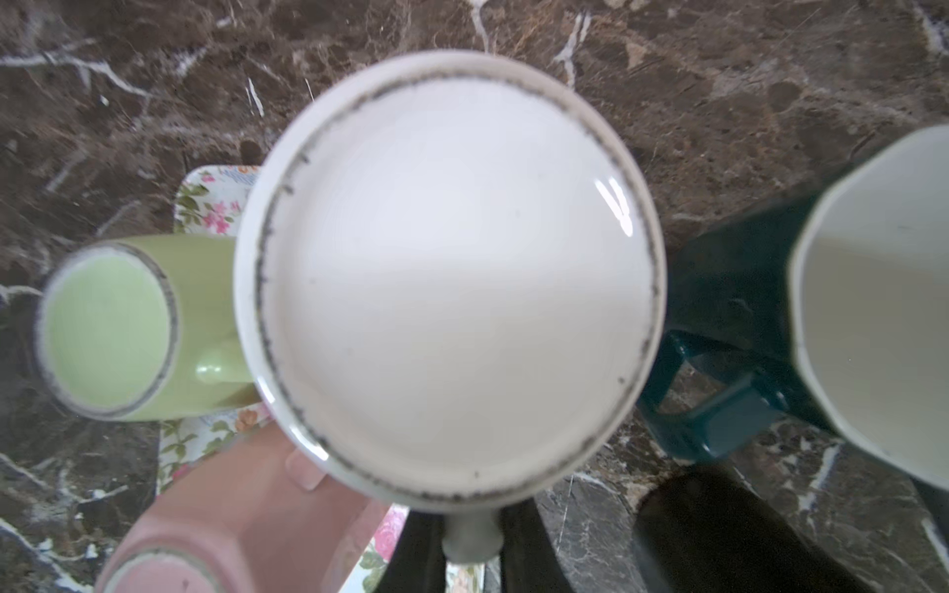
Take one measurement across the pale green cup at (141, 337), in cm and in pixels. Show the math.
Real span: about 6.0 cm
Edge pixels: (128, 238), (153, 419)
Span in the image = sqrt((153 - 128)^2 + (419 - 238)^2) = 183 px
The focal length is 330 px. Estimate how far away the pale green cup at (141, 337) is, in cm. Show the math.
Distance from the camera = focal length * real span / span in the image = 330 * 6.0 / 183 = 10.8 cm
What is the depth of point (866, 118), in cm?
18.5
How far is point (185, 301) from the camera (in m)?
0.114
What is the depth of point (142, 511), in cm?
23.3
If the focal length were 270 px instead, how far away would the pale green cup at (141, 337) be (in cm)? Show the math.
Distance from the camera = focal length * real span / span in the image = 270 * 6.0 / 183 = 8.9 cm
